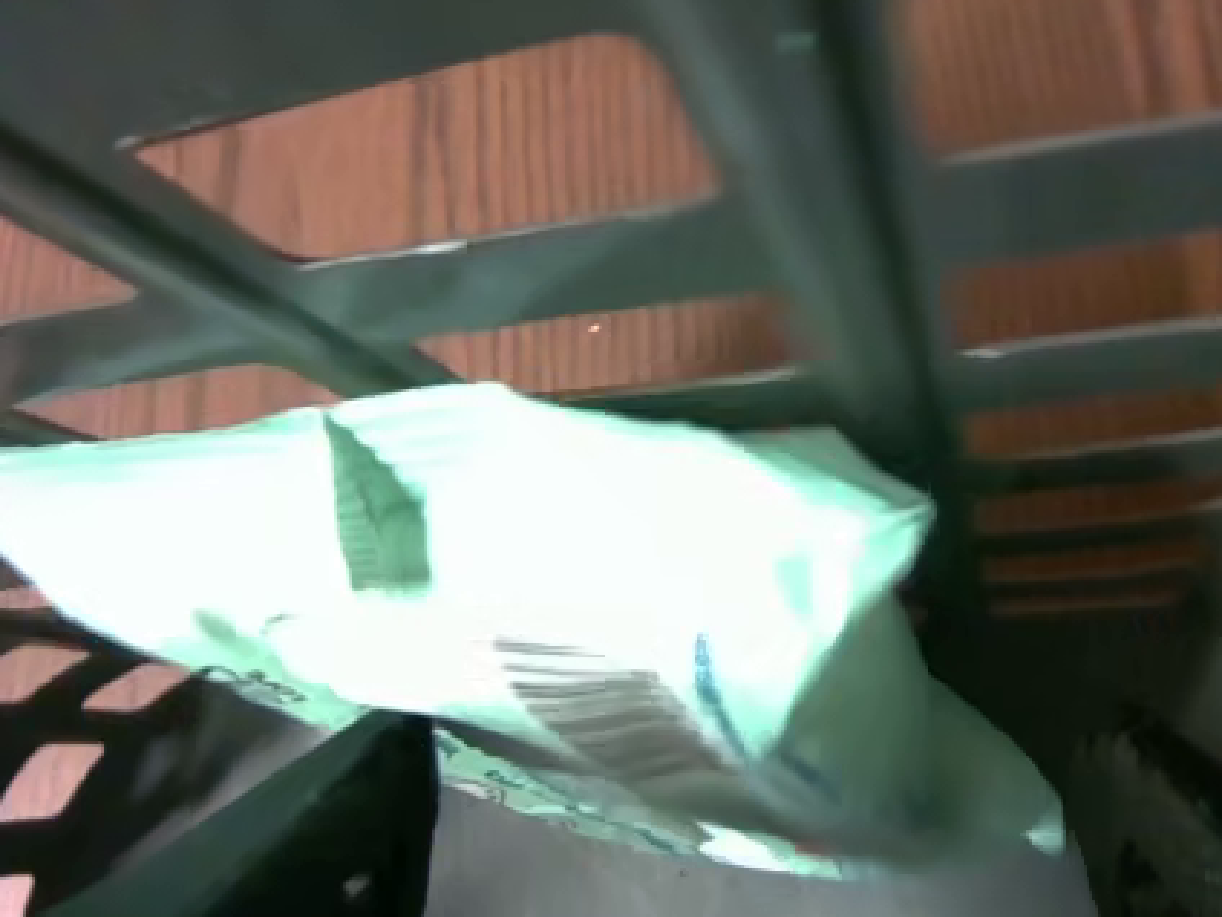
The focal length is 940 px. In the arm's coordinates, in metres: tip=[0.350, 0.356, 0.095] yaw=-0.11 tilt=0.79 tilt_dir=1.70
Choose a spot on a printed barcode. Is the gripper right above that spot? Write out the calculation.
Printed barcode: pixel (600, 713)
Spot straight below the gripper: (741, 751)
Error right in the image ≈ -0.002 m
Error up in the image ≈ 0.004 m
Image right, in the arm's axes = (cos(yaw), sin(yaw)) = (cos(-0.11), sin(-0.11)) = (0.994, -0.110)
Image up, in the arm's axes = (-sin(yaw), cos(yaw)) = (0.110, 0.994)
Move = error right × image right + error up × image up = -0.002 × (0.994, -0.110) + 0.004 × (0.110, 0.994) = (-0.002, 0.004) m
Goal = tip + move = (0.350, 0.356) + (-0.002, 0.004) = (0.348, 0.360) m
Distance to move = √((-0.002)² + 0.004²) = 0.004 m
Lined up (within 0.02 m)? 0.004 < 0.02, so yes
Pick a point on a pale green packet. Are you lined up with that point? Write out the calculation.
Pale green packet: pixel (485, 592)
Spot straight below the gripper: (741, 751)
Error right in the image ≈ -0.008 m
Error up in the image ≈ 0.011 m
Image right, in the arm's axes = (cos(yaw), sin(yaw)) = (cos(-0.11), sin(-0.11)) = (0.994, -0.110)
Image up, in the arm's axes = (-sin(yaw), cos(yaw)) = (0.110, 0.994)
Move = error right × image right + error up × image up = -0.008 × (0.994, -0.110) + 0.011 × (0.110, 0.994) = (-0.007, 0.012) m
Goal = tip + move = (0.350, 0.356) + (-0.007, 0.012) = (0.343, 0.368) m
Distance to move = √((-0.007)² + 0.012²) = 0.014 m
Lined up (within 0.02 m)? 0.014 < 0.02, so yes
